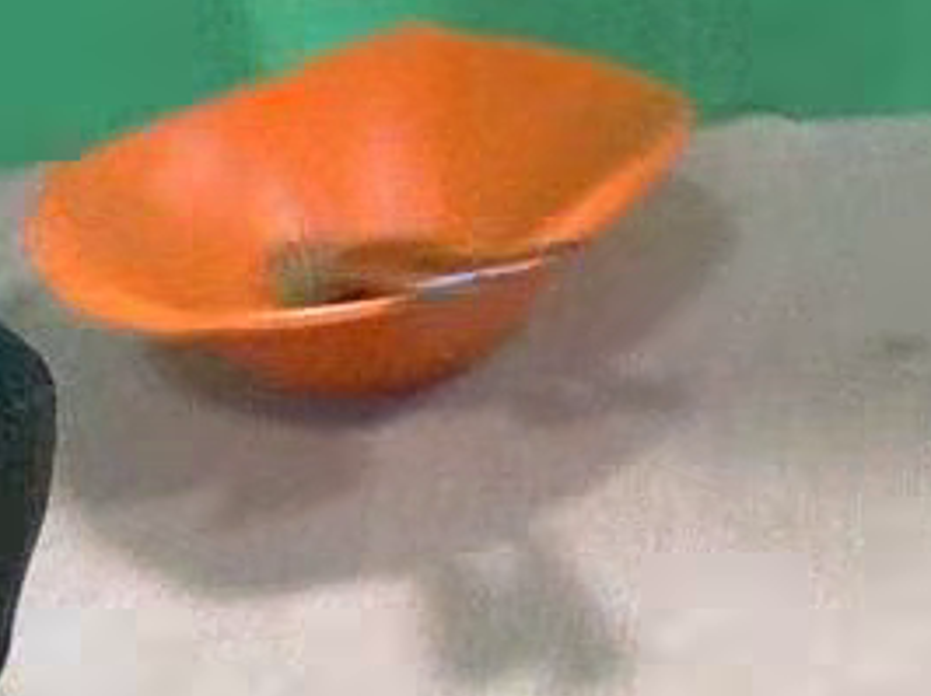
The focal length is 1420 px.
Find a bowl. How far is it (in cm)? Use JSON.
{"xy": [491, 148], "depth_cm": 45.1}
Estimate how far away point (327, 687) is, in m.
0.300
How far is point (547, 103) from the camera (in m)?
0.439
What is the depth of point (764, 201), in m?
0.452
